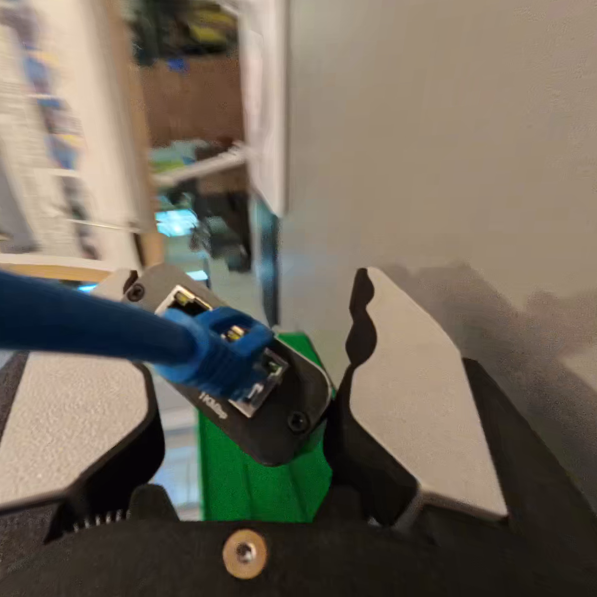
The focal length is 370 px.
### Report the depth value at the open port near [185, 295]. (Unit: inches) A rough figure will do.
Estimated at 4 inches.

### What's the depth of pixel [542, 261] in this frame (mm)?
Depth: 107 millimeters.

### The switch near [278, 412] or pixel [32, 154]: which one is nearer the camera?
The nearer one is the switch near [278, 412].

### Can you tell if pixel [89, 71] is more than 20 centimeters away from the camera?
Yes

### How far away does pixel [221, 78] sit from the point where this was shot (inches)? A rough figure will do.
The depth is 103 inches.

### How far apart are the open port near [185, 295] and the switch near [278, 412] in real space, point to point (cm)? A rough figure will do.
Straight line: 4 centimeters.

